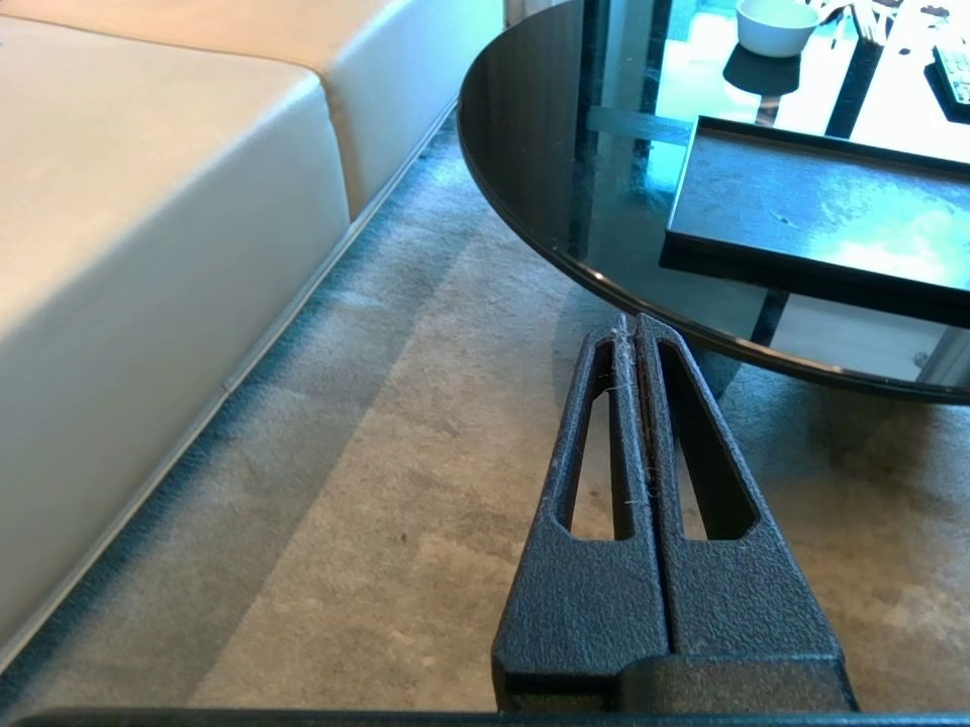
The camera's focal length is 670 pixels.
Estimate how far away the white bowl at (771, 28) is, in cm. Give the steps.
Physical size ≈ 10.6 cm
Edges: (738, 28), (814, 28)
Size in the image = 814 − 738 = 76 px
Distance = focal length × physical size ÷ size in the image = 670 × 10.6 ÷ 76 = 93.4 cm
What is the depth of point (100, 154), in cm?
72.5
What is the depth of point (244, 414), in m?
1.027
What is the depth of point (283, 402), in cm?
104.7
